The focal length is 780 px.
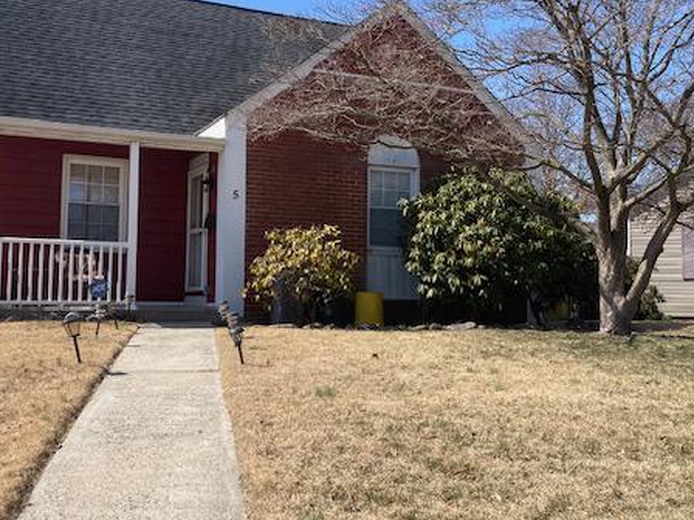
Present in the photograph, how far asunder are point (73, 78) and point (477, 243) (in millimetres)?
7149

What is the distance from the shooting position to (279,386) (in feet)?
20.8

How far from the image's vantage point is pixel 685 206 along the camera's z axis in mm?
9532

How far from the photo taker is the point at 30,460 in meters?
4.30

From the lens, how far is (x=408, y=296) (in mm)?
13085

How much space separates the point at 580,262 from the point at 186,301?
6350 mm

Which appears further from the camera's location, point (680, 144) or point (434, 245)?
point (434, 245)

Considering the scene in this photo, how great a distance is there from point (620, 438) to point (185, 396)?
3.21 meters

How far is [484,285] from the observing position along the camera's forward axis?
440 inches

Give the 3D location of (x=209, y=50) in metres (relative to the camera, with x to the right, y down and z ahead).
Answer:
(-2.66, -4.07, 14.87)

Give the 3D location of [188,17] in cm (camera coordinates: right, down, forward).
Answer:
(-323, -494, 1560)

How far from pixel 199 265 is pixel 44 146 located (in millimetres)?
3116

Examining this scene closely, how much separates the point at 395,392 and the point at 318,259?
15.2ft

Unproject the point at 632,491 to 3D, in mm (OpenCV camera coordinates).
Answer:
(1495, 1213, 4170)

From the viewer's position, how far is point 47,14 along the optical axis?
13999mm

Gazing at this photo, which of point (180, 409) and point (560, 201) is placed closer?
point (180, 409)

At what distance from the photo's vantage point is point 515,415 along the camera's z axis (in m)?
5.59

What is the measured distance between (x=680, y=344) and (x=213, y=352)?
18.1 feet

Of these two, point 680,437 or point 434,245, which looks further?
point 434,245

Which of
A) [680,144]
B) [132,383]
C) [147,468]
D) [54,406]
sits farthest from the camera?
[680,144]

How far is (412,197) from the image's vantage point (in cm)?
1314

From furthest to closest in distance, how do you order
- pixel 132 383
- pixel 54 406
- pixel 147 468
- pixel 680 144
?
pixel 680 144, pixel 132 383, pixel 54 406, pixel 147 468

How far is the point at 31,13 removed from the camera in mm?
13863
